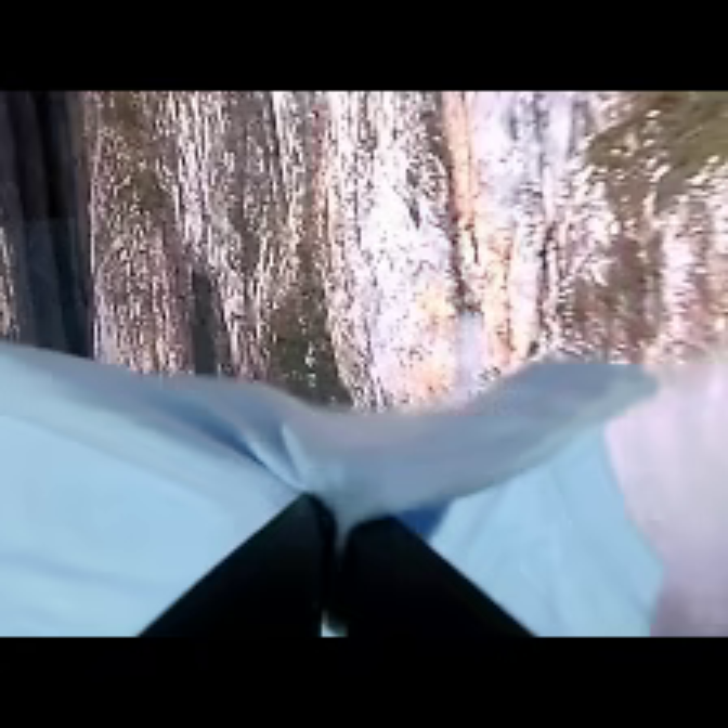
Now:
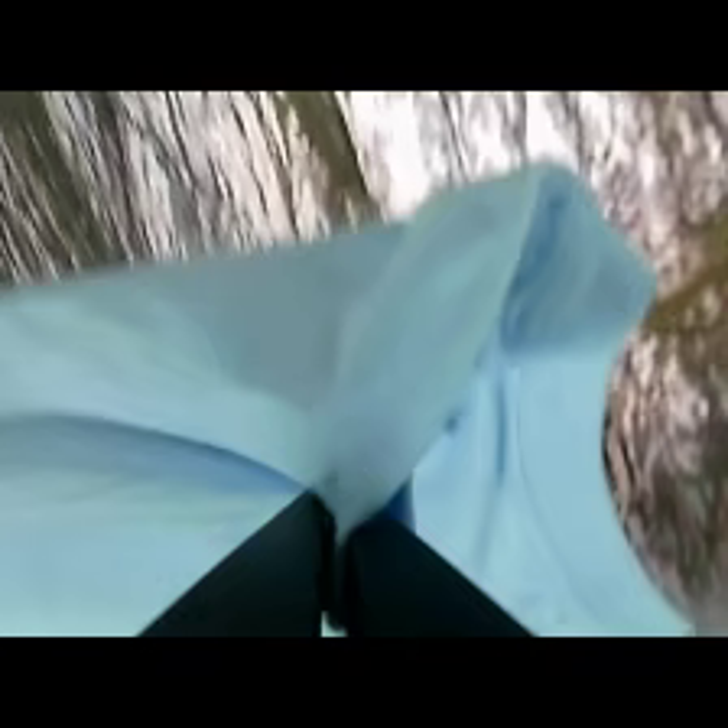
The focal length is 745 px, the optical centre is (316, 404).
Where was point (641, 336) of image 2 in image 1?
out of view
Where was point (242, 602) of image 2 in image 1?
on the gripper
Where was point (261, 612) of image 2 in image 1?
on the gripper
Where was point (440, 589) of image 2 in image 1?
on the gripper
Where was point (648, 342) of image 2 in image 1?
out of view
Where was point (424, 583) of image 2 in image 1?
on the gripper
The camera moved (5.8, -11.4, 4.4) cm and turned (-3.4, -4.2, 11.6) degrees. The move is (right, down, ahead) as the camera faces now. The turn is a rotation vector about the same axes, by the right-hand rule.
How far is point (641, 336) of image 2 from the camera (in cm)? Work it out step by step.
In image 1: out of view, so can't triangulate
Estimated depth ≈ 24.3 cm
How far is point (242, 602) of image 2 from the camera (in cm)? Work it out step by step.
In image 1: it moves with the camera, so can't triangulate
Estimated depth ≈ 10.5 cm
